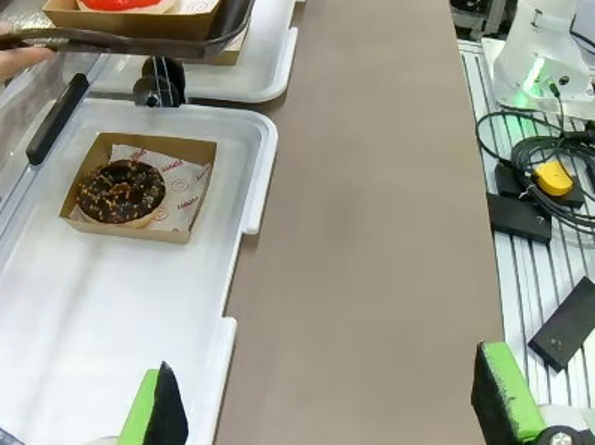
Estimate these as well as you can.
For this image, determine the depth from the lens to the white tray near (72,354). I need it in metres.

0.453

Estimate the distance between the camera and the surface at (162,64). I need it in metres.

0.607

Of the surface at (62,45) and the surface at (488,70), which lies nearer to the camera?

surface at (62,45)

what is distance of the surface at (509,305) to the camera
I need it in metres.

0.689

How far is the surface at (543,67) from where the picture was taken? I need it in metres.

0.914

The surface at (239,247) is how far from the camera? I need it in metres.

0.544

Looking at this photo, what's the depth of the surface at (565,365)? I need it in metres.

0.612

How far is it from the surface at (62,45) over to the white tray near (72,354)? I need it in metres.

0.273

